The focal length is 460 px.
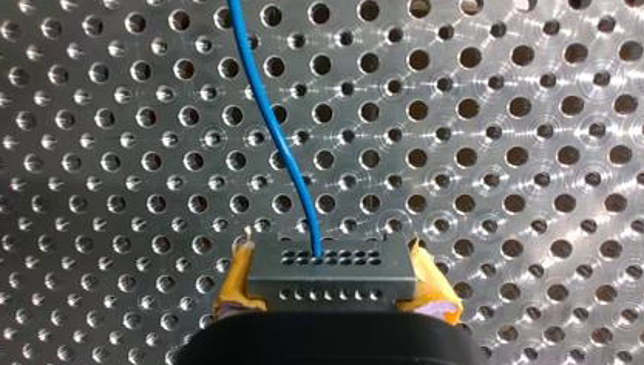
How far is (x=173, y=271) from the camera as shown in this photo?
22.5 centimetres

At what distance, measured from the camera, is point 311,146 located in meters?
0.204

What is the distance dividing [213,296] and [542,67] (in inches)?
6.96

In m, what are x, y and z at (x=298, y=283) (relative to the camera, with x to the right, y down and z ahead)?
(-0.005, 0.024, 0.110)

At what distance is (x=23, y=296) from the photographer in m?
0.239

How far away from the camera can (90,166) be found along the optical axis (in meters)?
0.220

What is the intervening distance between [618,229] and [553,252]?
27 millimetres

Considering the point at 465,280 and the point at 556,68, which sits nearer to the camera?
the point at 556,68

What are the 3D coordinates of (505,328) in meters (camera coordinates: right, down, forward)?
(0.084, 0.067, 0.212)

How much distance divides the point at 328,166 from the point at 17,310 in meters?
0.181

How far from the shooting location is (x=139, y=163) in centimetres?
21.7

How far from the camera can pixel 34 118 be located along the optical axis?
22.0 centimetres

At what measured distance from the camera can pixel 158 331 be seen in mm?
233

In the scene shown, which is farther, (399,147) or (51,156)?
(51,156)

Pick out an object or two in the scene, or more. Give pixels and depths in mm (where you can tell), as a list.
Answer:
- thin blue cable (275, 127)
- perforated table (496, 152): 194 mm
- connector (331, 265)

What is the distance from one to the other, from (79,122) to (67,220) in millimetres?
49

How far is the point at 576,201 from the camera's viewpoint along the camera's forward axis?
194 millimetres
